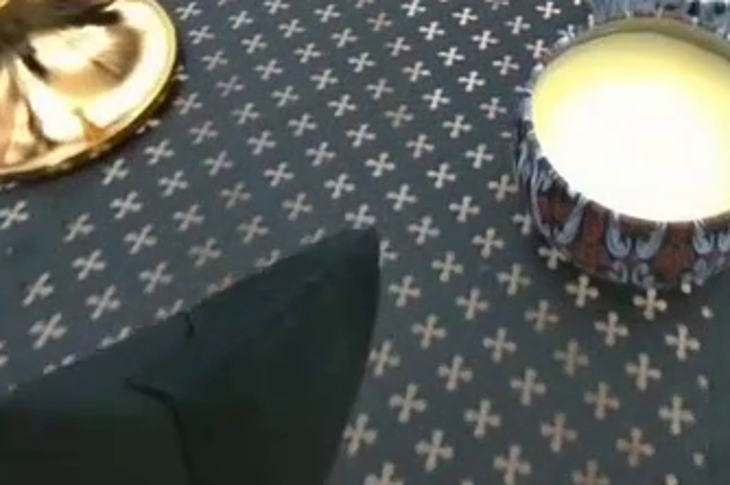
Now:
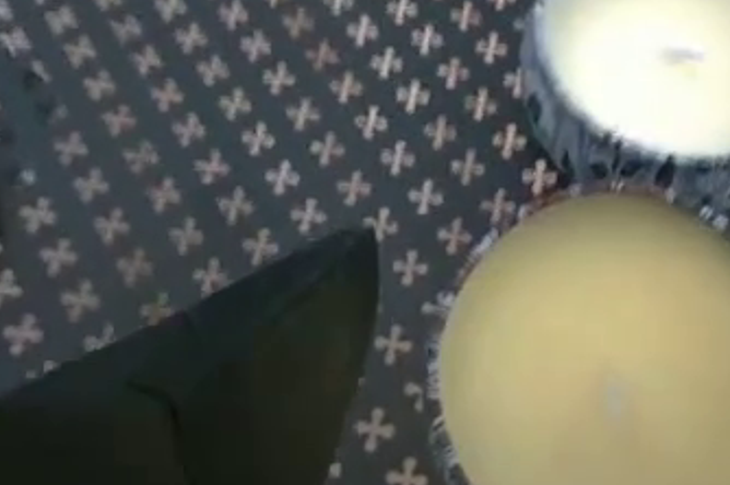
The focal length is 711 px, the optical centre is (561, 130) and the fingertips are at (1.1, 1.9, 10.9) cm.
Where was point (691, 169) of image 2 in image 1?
[711, 9]
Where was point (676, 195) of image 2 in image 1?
[699, 20]
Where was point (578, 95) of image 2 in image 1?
out of view
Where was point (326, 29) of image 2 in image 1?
out of view
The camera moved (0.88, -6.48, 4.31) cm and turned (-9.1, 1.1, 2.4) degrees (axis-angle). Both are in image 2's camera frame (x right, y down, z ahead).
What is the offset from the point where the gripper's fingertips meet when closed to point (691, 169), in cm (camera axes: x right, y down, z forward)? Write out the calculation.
Match in image 1: (711, 9)
Lens distortion: small
Without the rotation = (711, 9) rotated by (9.1, -1.1, -2.4) degrees = (695, -117)
Disparity in y = -117 - 169 = -286 px
Pixels from centre = -117 - 130 = -247 px
Depth = (focal length * move down - pixels from centre * move ahead) / disparity = (711 * (-6.48) - (-247) * 4.31) / (-286) = (-4607.28 - (-1064.57)) / (-286) = -3542.71 / (-286) = 12.4 cm
Right of the camera = (x - centre x) * depth / focal length = (691 - 561) * 12.4 / 711 = 2.3 cm
Down from the camera = (y - centre y) * depth / focal length = (169 - 130) * 12.4 / 711 = 0.7 cm
Offset = (right, down, depth) - fingertips = (2.3, 0.7, 12.4) - (1.1, 1.9, 10.9) = (1.2, -1.2, 1.5) cm
Between the fingers? no
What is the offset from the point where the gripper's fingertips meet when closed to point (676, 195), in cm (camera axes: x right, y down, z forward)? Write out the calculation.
Match in image 1: (699, 20)
Lens distortion: small
Without the rotation = (699, 20) rotated by (9.1, -1.1, -2.4) degrees = (683, -105)
Disparity in y = -105 - 195 = -300 px
Pixels from centre = -105 - 130 = -235 px
Depth = (focal length * move down - pixels from centre * move ahead) / disparity = (711 * (-6.48) - (-235) * 4.31) / (-300) = (-4607.28 - (-1012.85)) / (-300) = -3594.43 / (-300) = 12.0 cm
Right of the camera = (x - centre x) * depth / focal length = (676 - 561) * 12.0 / 711 = 1.9 cm
Down from the camera = (y - centre y) * depth / focal length = (195 - 130) * 12.0 / 711 = 1.1 cm
Offset = (right, down, depth) - fingertips = (1.9, 1.1, 12.0) - (1.1, 1.9, 10.9) = (0.8, -0.8, 1.1) cm
Between the fingers? maybe
